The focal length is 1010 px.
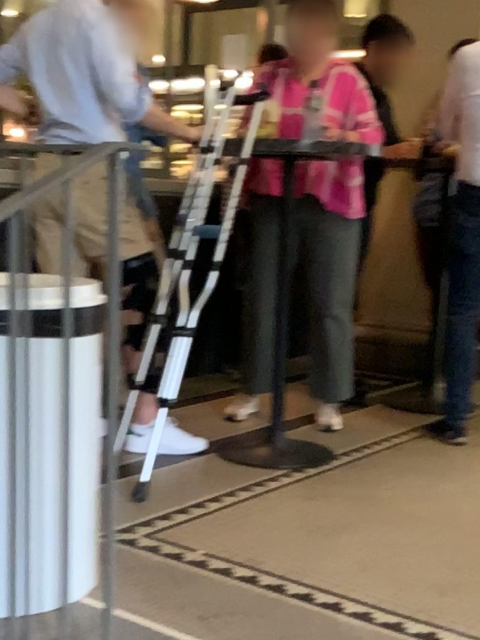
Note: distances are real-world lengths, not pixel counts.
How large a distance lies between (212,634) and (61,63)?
2099 mm

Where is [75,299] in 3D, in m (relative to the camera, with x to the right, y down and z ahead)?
(-0.36, -0.04, 2.20)

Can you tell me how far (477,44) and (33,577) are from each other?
8.89 ft

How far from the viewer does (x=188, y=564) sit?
8.35 ft

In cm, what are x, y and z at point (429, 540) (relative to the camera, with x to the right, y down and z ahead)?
(53, 61, 279)

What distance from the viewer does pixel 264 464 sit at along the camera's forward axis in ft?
11.5

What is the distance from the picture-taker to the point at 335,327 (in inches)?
164

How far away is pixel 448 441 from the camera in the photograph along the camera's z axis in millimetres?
3943

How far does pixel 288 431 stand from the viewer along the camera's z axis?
3980 mm

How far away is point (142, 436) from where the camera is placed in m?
3.39

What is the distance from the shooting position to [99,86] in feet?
11.2

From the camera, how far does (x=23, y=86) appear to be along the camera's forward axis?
3.59 m

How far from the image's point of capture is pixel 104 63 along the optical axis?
342cm

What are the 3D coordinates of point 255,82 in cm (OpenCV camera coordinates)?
(6, -98, 428)

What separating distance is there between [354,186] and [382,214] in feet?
4.05
